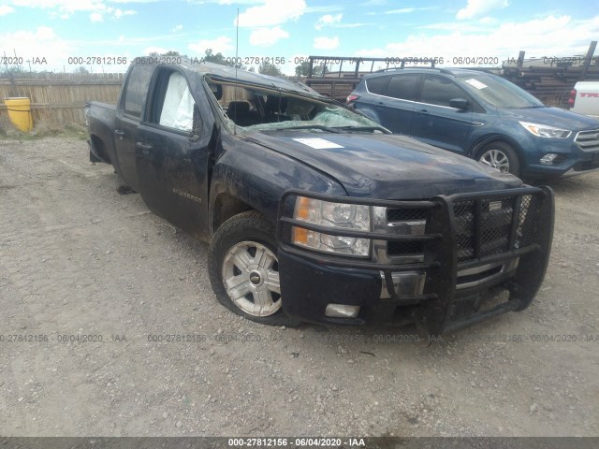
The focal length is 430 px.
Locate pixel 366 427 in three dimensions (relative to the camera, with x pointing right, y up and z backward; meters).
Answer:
(0.33, -1.02, -2.14)

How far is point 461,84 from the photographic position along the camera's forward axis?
21.7 ft

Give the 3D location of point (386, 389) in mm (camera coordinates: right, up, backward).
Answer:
(484, -924, -2391)

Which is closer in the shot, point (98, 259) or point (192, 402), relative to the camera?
point (192, 402)

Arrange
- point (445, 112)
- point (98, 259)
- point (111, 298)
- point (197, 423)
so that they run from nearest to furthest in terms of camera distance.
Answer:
point (197, 423) < point (111, 298) < point (98, 259) < point (445, 112)

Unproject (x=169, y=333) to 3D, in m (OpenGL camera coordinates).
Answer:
(-0.86, -0.73, -2.85)

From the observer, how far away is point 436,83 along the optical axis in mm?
6953

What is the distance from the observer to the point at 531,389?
240cm

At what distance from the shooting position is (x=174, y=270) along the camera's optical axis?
12.3 ft

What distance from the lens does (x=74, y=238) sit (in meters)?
4.39

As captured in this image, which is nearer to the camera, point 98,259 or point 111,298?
point 111,298

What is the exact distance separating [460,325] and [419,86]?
5.65 m

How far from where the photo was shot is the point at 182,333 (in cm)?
285

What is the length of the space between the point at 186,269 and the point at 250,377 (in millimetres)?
1572

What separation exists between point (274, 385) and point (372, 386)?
0.55 meters

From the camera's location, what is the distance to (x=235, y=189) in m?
2.83

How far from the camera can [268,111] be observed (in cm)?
403

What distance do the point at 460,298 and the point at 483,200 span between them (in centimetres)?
57

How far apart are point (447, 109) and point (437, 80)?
2.05ft

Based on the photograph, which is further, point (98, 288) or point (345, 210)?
point (98, 288)

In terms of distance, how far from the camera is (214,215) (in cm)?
319

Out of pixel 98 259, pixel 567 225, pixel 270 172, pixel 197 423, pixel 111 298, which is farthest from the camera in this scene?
pixel 567 225

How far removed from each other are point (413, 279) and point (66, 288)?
2.70 m
